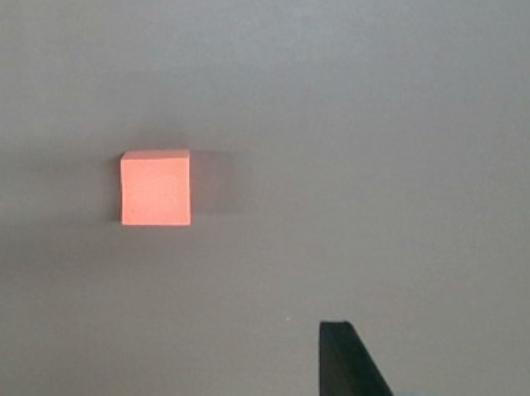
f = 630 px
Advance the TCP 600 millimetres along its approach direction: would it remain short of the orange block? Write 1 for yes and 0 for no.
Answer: 0
